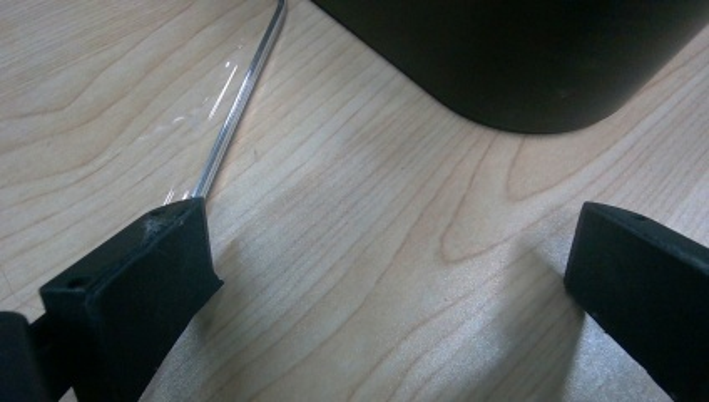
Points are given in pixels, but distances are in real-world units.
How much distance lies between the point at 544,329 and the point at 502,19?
0.076 metres

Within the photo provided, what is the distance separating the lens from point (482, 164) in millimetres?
109

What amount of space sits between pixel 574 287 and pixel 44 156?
0.506 ft

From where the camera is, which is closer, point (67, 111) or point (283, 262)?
point (283, 262)

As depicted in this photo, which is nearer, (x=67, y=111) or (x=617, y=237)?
(x=617, y=237)

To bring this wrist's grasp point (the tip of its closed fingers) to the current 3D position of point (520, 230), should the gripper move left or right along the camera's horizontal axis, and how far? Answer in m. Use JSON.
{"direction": "right", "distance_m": 0.037}

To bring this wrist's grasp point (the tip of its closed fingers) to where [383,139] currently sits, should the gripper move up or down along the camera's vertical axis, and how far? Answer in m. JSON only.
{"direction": "up", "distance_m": 0.027}

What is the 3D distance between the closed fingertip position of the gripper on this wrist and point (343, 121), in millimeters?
35

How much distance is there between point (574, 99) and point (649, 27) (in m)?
0.022

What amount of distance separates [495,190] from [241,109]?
8.3 centimetres

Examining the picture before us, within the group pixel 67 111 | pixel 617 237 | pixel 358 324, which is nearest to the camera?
pixel 617 237

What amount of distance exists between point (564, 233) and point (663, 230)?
35mm

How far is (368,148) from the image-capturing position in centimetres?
11.1

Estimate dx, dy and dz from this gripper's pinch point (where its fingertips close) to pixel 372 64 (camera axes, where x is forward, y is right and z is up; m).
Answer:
(0.012, -0.004, 0.055)

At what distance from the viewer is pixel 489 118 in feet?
0.365

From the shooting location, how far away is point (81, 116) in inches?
4.55

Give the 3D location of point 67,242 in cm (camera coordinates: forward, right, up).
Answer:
(9.8, -7.8, -1.1)

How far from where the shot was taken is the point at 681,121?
0.383 ft

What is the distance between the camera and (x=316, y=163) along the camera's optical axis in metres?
0.109

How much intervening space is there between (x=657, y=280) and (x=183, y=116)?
0.127 metres

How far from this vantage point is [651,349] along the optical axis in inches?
2.52

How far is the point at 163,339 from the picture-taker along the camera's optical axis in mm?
69

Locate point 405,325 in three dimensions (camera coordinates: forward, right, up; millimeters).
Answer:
(90, 13, -31)

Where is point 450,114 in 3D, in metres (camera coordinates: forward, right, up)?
(0.117, 0.031, 0.028)

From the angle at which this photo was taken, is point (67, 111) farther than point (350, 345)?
Yes

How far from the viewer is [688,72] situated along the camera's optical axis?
12.6 cm

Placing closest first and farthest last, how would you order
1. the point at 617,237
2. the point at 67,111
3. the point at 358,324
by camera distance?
1. the point at 617,237
2. the point at 358,324
3. the point at 67,111
